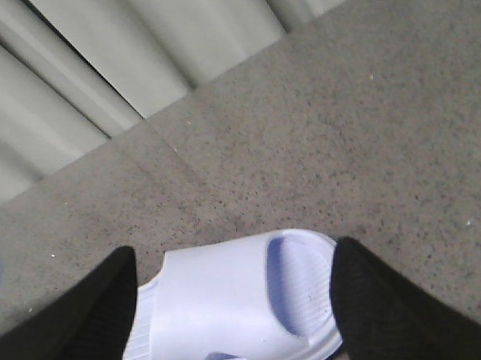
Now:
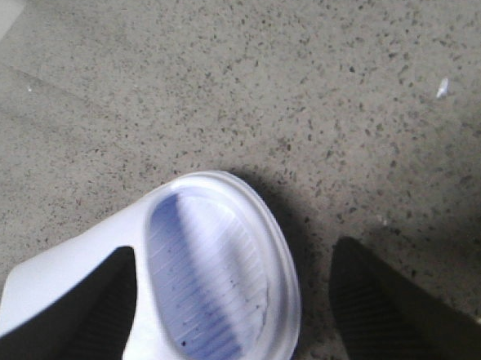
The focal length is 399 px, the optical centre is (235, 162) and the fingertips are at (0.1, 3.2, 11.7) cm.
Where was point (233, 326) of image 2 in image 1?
[306, 322]
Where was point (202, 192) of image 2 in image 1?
[304, 240]
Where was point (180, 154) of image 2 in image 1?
[285, 219]
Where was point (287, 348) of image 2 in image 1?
[336, 342]
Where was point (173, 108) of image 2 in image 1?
[286, 189]
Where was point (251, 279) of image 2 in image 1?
[325, 296]
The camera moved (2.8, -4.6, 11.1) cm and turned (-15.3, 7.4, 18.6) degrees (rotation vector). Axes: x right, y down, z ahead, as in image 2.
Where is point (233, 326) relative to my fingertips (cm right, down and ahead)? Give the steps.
Same point in image 1: (306, 322)
Lens distortion: small
Corrected for the turn = (306, 322) rotated by (15.3, -7.4, -18.6) degrees = (279, 188)
Disparity in y = 188 - 326 = -138 px
Pixels from centre = 188 - 162 = 26 px
Depth = (focal length * move down - pixels from centre * move ahead) / disparity = (399 * (-4.6) - 26 * 11.1) / (-138) = (-1835.4 - 288.6) / (-138) = -2124 / (-138) = 15.4 cm
Right of the camera = (x - centre x) * depth / focal length = (233 - 235) * 15.4 / 399 = -0.1 cm
Down from the camera = (y - centre y) * depth / focal length = (326 - 162) * 15.4 / 399 = 6.3 cm
Offset = (right, down, depth) - fingertips = (-0.1, 6.3, 15.4) - (0.1, 3.2, 11.7) = (-0.2, 3.1, 3.7) cm
Would closing now pinch that exact spot? no
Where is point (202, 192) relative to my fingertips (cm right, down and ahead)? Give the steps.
Same point in image 1: (304, 240)
Lens distortion: small
Corrected for the turn = (304, 240) rotated by (15.3, -7.4, -18.6) degrees = (256, 117)
Disparity in y = 117 - 192 = -75 px
Pixels from centre = 117 - 162 = -45 px
Depth = (focal length * move down - pixels from centre * move ahead) / disparity = (399 * (-4.6) - (-45) * 11.1) / (-75) = (-1835.4 - (-499.5)) / (-75) = -1335.9 / (-75) = 17.8 cm
Right of the camera = (x - centre x) * depth / focal length = (202 - 235) * 17.8 / 399 = -1.5 cm
Down from the camera = (y - centre y) * depth / focal length = (192 - 162) * 17.8 / 399 = 1.3 cm
Offset = (right, down, depth) - fingertips = (-1.5, 1.3, 17.8) - (0.1, 3.2, 11.7) = (-1.6, -1.9, 6.1) cm
Would closing now pinch that exact spot? no
